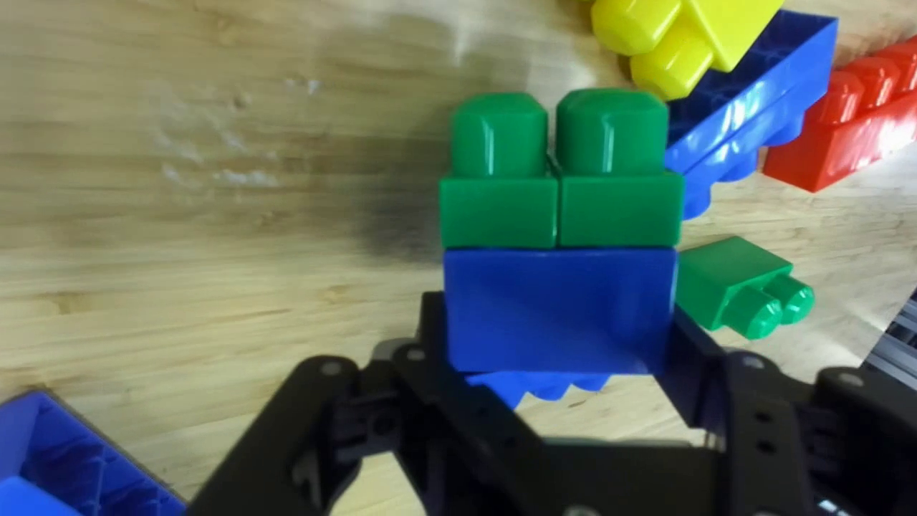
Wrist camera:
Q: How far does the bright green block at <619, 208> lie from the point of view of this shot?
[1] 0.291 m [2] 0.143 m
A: 2
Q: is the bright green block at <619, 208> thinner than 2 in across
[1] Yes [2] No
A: 1
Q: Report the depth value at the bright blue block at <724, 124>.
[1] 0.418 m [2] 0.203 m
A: 2
